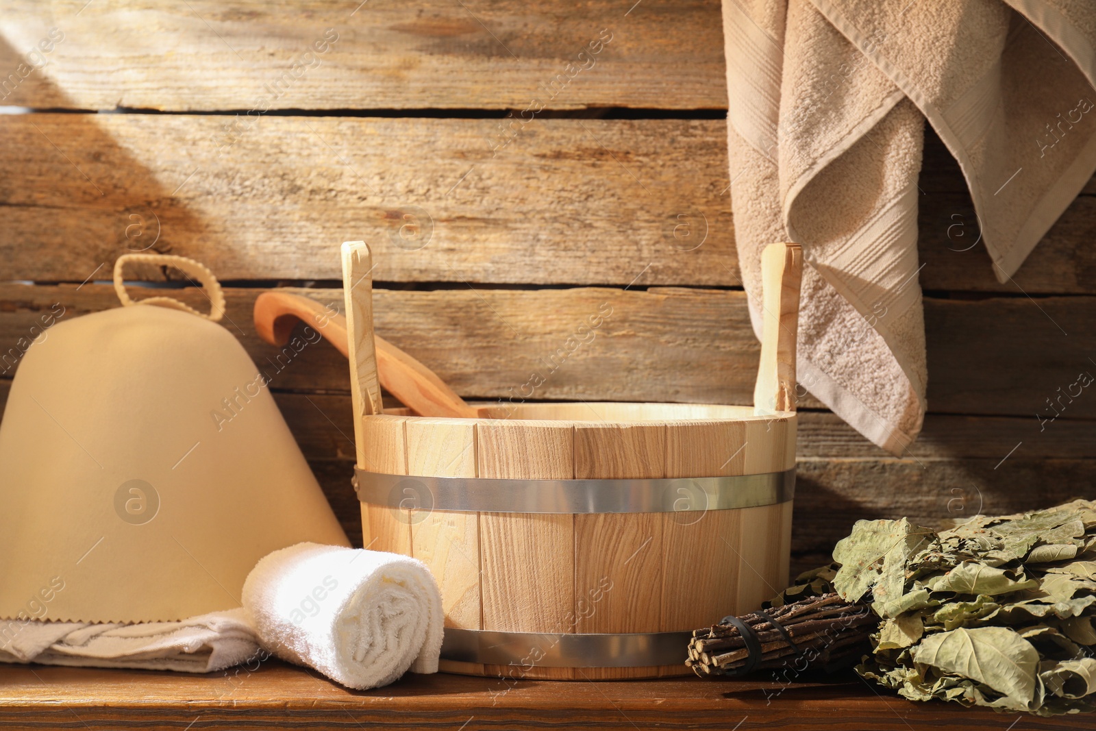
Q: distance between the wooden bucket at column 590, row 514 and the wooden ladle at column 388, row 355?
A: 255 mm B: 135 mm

A

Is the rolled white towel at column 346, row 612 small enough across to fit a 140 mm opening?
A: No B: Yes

B

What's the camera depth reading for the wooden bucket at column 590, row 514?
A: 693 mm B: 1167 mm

A

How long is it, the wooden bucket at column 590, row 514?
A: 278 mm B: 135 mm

A

